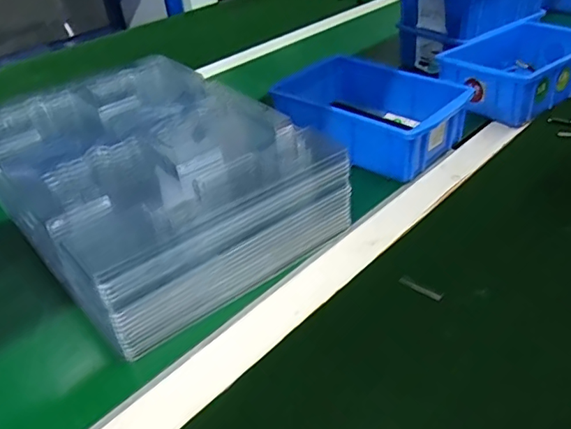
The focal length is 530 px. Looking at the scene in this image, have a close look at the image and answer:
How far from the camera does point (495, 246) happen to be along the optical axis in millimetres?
551

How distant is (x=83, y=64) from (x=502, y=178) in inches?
32.24

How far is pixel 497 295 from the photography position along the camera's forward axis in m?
0.399

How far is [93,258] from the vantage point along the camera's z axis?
0.466 meters

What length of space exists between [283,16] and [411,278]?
1034 mm

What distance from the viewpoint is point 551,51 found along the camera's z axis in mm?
744

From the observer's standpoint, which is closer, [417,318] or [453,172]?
[417,318]

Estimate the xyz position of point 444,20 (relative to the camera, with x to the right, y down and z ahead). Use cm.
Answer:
(21.9, -26.6, 72.6)

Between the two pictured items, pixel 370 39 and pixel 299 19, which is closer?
pixel 370 39

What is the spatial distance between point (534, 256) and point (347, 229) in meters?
0.205

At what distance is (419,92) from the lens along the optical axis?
24.46 inches

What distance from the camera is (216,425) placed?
1.069 feet

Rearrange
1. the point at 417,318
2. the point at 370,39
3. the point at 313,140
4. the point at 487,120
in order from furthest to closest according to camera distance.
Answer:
the point at 370,39
the point at 487,120
the point at 313,140
the point at 417,318

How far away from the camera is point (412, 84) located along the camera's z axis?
0.623m

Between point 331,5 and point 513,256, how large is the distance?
852mm

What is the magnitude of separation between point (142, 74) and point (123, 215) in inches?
8.28

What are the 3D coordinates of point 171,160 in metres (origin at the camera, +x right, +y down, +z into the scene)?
(-0.100, -0.048, 0.480)

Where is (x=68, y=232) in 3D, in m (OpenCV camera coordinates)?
(-0.183, 0.015, 0.464)

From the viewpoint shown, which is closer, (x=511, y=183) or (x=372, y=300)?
(x=372, y=300)

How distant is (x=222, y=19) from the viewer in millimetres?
1392

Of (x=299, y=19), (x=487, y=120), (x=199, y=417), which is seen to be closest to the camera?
(x=199, y=417)

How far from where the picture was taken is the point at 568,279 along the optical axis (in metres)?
0.510

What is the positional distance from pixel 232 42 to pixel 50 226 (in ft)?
3.452
